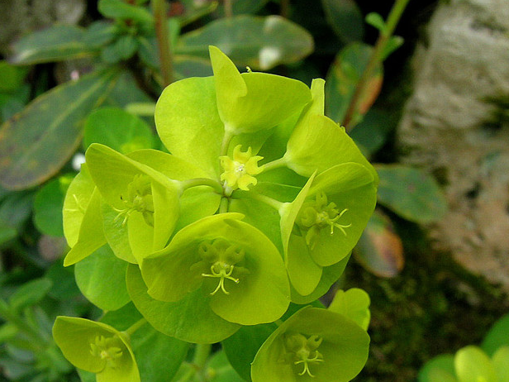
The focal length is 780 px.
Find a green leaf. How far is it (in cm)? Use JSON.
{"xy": [250, 40], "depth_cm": 18.5}
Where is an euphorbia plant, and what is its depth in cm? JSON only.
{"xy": [220, 247], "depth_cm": 10.4}
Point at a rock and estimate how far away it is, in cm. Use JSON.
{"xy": [489, 158], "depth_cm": 19.5}
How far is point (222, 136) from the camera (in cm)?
11.1
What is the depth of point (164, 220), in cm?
10.1
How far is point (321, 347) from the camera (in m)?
0.113
